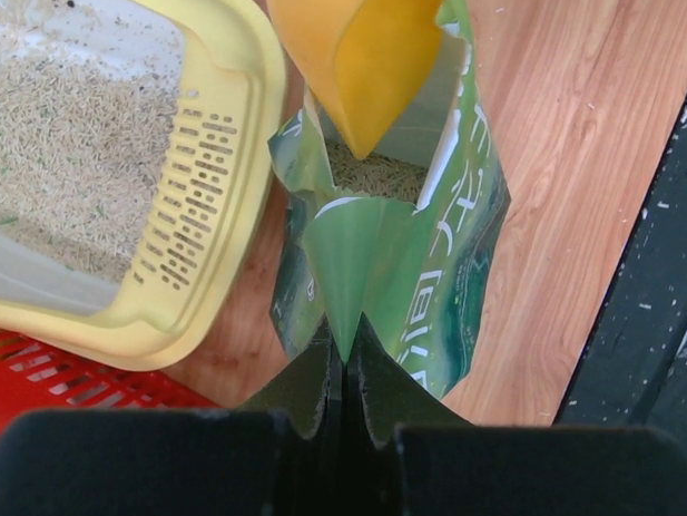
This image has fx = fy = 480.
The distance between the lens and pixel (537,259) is 37.9 cm.
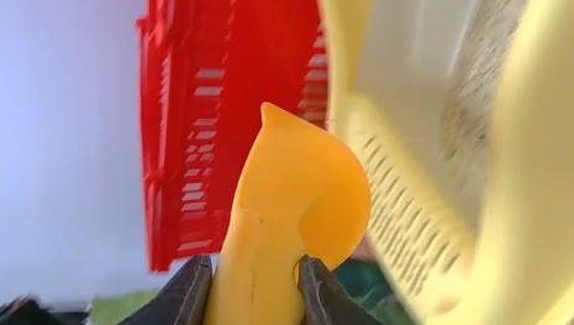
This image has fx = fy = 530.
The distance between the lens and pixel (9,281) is 95.7 cm.
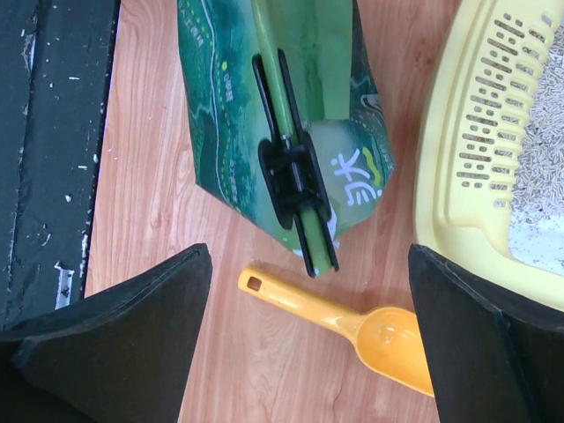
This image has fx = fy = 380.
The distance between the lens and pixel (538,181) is 33.7 cm.
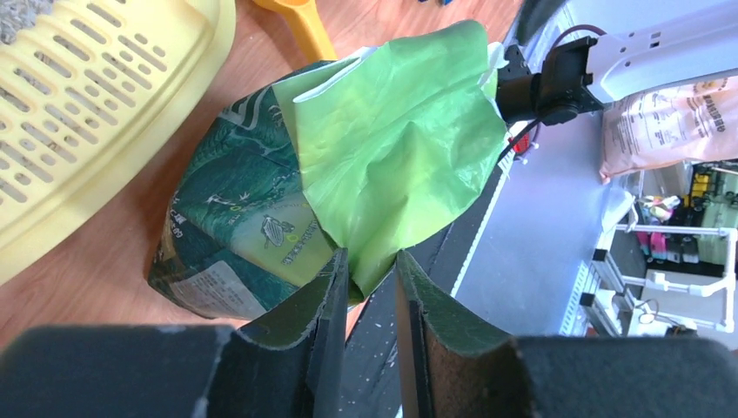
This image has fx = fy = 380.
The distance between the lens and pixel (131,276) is 27.8 cm.
